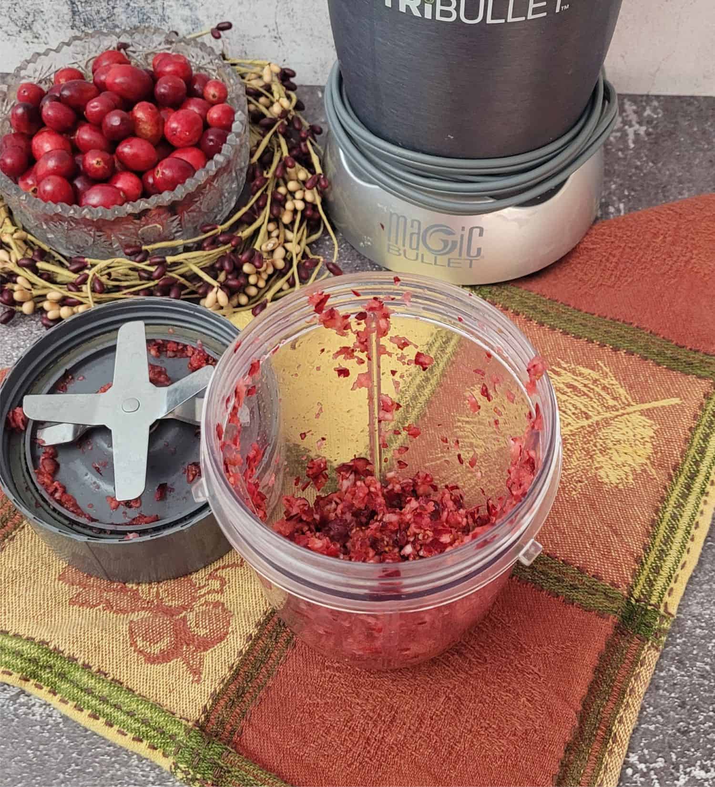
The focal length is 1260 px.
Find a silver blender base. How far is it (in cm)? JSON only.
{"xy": [461, 233], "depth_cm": 53.2}
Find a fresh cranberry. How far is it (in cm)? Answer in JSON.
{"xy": [129, 83], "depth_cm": 54.5}
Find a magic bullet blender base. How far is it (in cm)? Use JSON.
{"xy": [464, 198], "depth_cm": 52.0}
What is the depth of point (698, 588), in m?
0.475
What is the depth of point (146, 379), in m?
0.482
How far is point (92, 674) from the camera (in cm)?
45.7
